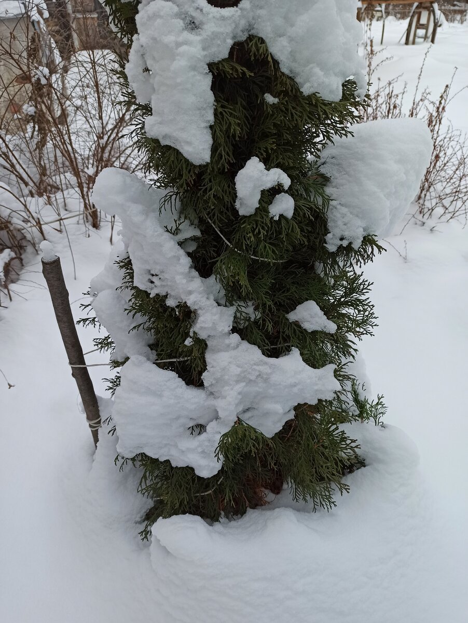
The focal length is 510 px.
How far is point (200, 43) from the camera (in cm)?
79.0
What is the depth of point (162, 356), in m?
1.136
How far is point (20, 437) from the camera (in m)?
1.707
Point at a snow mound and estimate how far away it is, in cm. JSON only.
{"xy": [373, 178], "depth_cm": 96.4}
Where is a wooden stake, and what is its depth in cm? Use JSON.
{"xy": [72, 342], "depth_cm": 132.6}
